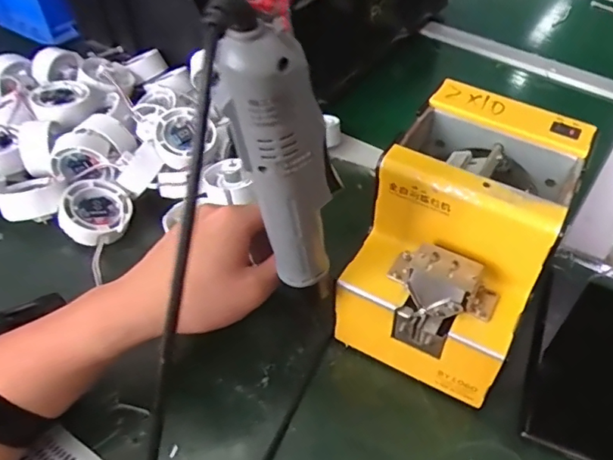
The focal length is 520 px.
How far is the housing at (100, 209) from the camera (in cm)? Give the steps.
Edge pixels: (57, 212), (133, 212)
Actual span: about 6.7 cm
Span in pixels = 133 - 57 = 76 px
Depth = focal length * actual span / span in pixels = 520 * 6.7 / 76 = 45.8 cm
